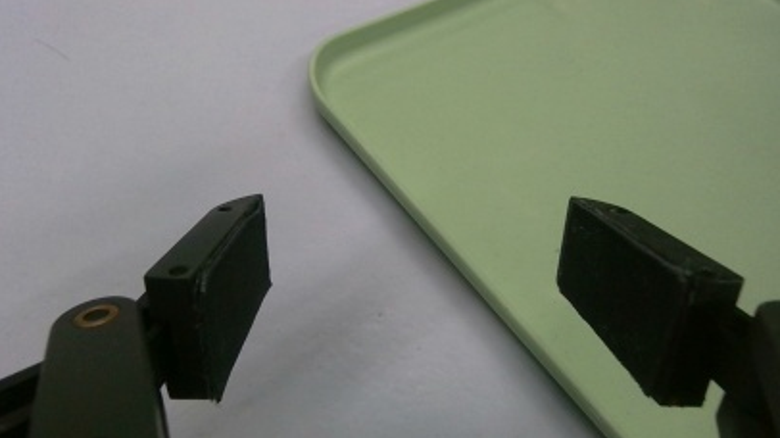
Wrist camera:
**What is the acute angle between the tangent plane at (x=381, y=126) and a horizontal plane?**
2 deg.

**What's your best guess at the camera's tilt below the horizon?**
60 deg.

